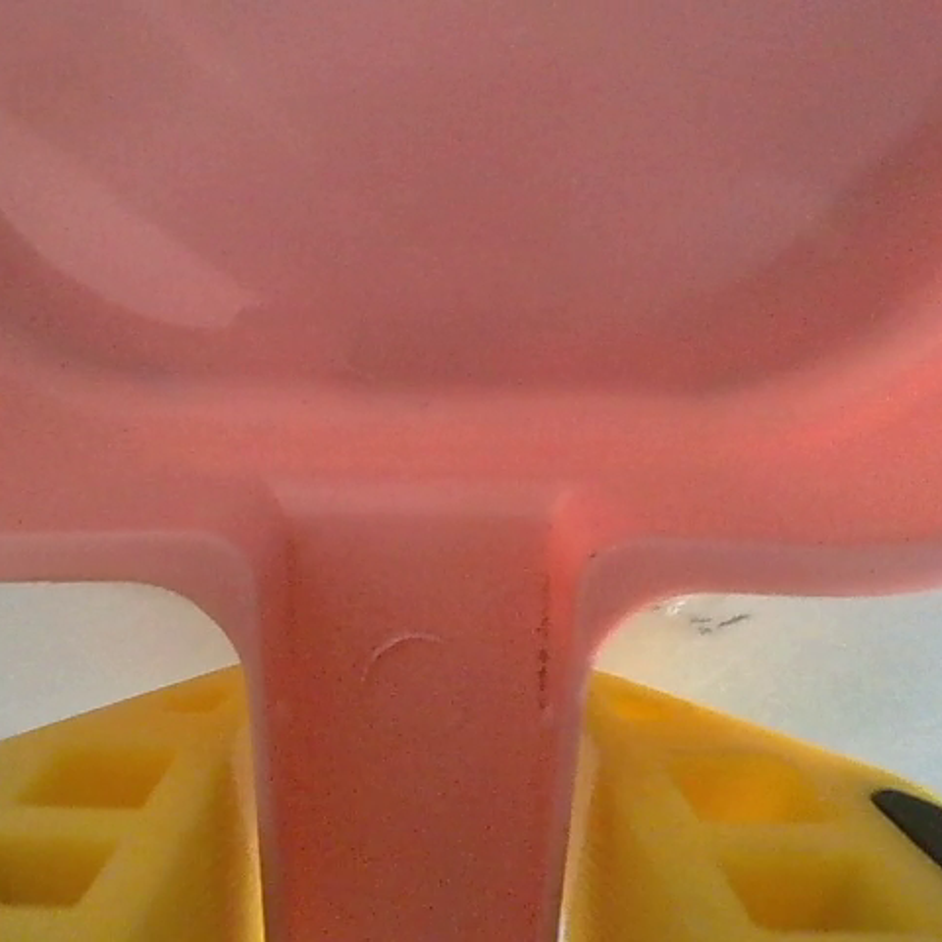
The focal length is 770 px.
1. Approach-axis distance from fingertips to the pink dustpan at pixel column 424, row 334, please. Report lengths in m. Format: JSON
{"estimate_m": 0.013}
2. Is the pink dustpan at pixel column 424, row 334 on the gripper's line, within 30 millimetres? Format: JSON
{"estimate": false}
